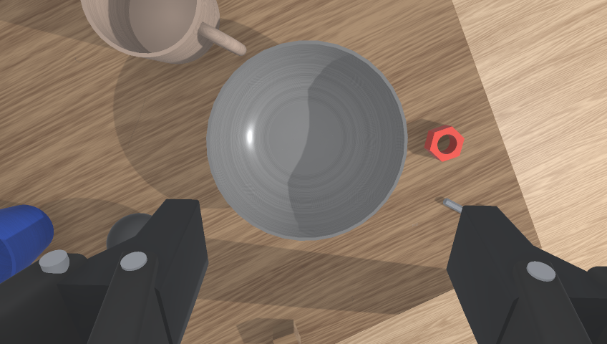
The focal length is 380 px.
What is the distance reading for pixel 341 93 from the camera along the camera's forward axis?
378 mm

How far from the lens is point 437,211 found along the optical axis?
16.67 inches

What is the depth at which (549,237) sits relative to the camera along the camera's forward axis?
3.940 ft

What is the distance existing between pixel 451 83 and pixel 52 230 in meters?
0.44

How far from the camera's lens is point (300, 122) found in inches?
15.37

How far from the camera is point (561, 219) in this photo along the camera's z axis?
1.19 m

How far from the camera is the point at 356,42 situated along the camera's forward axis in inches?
14.97

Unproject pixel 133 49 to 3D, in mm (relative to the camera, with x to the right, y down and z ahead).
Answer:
(-142, -102, 320)

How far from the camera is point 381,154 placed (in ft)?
1.23

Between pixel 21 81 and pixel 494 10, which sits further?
pixel 494 10

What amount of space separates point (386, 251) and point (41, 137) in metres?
0.38

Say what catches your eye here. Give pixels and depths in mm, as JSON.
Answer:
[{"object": "bowl", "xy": [306, 140], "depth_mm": 395}, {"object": "block", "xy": [285, 333], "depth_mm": 422}, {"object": "cup", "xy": [22, 238], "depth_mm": 347}, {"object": "nut", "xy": [452, 146], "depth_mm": 399}, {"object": "mug", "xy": [160, 28], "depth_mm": 364}]

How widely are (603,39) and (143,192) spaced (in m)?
1.28

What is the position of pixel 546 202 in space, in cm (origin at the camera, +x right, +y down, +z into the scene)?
(74.5, 9.3, 117.5)

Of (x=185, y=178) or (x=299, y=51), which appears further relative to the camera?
(x=185, y=178)

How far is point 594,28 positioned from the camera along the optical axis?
1069 mm

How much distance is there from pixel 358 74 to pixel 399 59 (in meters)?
0.06

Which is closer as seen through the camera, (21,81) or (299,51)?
(299,51)
